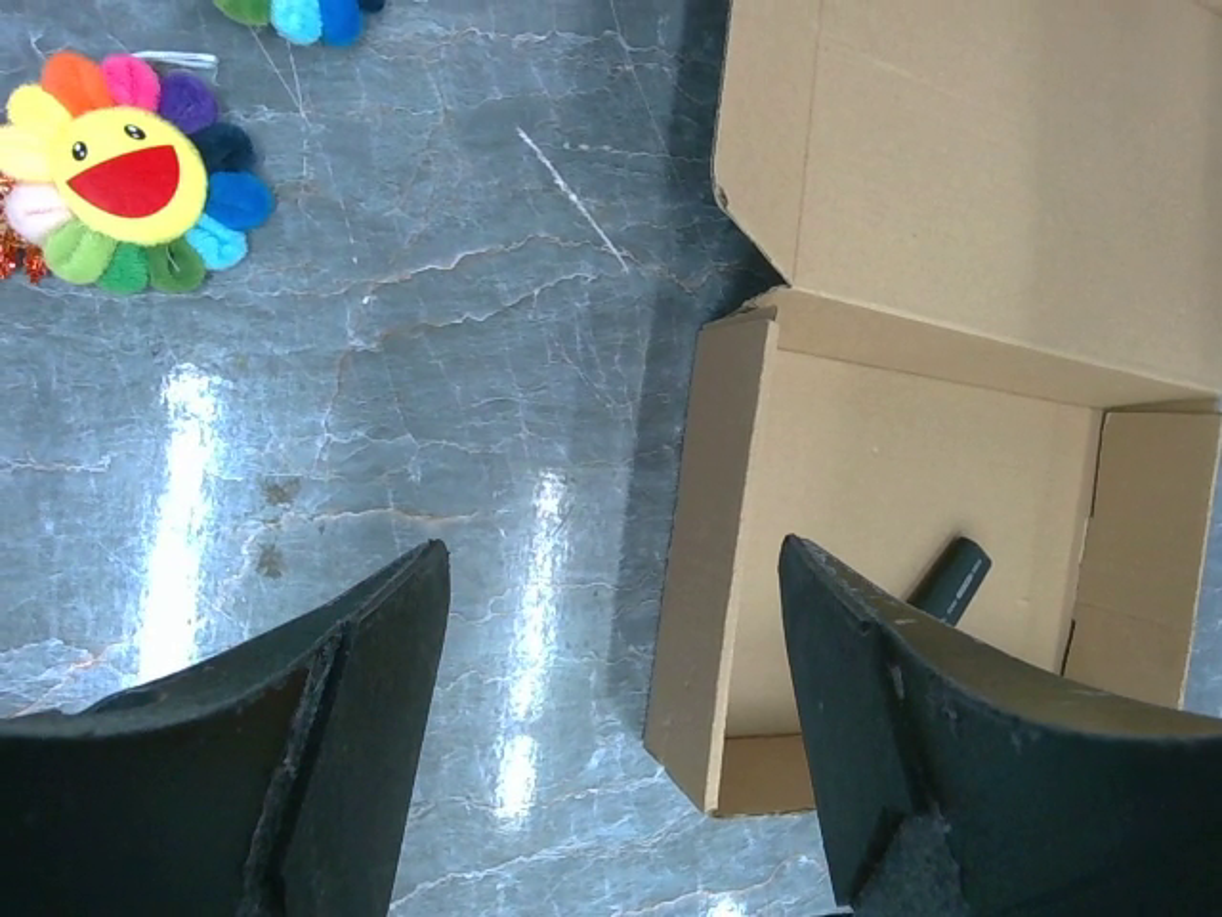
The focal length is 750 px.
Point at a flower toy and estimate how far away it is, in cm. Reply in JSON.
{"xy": [138, 195], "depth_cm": 22.5}
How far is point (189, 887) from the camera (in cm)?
6.5
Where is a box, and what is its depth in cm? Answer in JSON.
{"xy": [974, 182], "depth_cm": 29.2}
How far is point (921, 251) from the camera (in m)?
0.28
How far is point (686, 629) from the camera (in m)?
0.30
